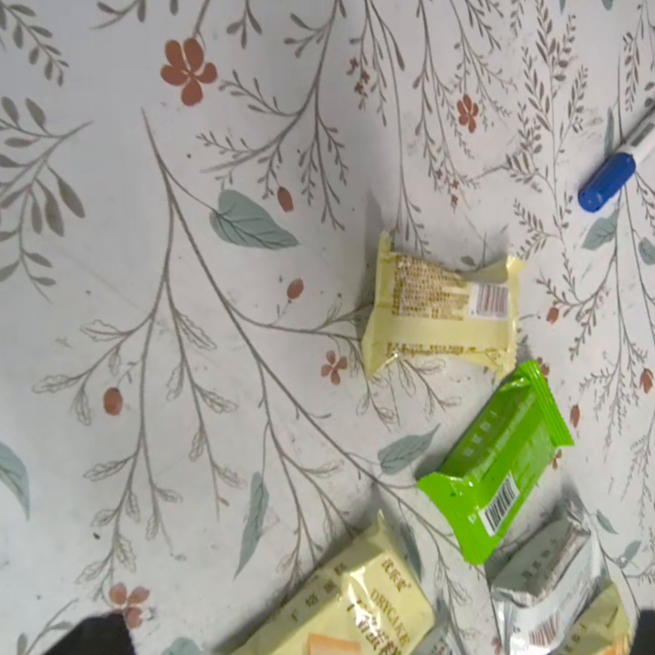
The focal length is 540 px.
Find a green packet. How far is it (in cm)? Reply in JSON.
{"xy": [494, 467], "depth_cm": 24.3}
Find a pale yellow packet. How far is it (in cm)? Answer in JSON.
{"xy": [441, 311], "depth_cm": 21.5}
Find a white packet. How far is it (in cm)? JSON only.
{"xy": [552, 576], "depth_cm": 25.7}
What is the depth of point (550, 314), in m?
0.287
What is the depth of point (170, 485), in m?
0.178
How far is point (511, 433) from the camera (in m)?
0.251
